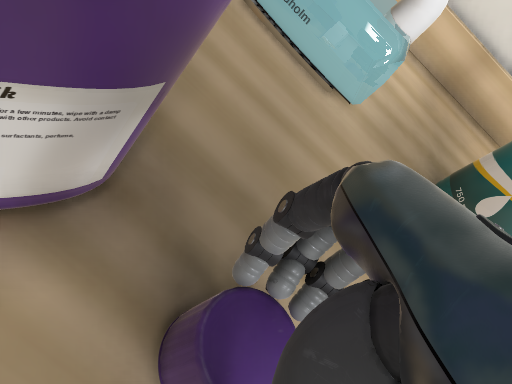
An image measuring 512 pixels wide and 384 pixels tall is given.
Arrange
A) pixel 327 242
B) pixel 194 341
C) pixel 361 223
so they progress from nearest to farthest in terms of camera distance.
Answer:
pixel 361 223 < pixel 194 341 < pixel 327 242

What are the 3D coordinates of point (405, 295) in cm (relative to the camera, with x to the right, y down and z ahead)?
(3.1, 2.2, 8.9)

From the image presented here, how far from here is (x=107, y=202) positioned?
22.6 cm

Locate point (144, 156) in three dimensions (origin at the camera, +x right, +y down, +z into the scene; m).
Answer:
(-0.066, -0.021, 0.254)

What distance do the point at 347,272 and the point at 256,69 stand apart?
0.222m

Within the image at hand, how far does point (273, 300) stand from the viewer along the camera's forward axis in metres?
0.208

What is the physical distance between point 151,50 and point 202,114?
0.166 meters

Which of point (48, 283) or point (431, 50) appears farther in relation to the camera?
point (431, 50)

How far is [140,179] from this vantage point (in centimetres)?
24.4

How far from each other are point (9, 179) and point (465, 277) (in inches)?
6.44

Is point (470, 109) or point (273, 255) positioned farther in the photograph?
point (470, 109)

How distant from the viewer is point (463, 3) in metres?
0.547

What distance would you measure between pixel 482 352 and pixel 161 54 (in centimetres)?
12.0

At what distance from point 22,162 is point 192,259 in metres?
0.107

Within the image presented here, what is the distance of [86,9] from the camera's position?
0.354ft

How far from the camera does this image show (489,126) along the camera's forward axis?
0.615 metres

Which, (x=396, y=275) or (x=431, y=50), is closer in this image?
(x=396, y=275)

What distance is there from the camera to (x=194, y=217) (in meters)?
0.254

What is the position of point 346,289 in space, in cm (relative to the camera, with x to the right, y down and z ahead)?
(2.2, 2.4, 10.4)

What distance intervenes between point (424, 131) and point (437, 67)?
0.489 ft

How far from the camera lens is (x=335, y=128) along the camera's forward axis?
0.391 m

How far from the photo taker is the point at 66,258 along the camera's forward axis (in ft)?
0.659

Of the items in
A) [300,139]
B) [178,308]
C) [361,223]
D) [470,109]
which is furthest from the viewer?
[470,109]
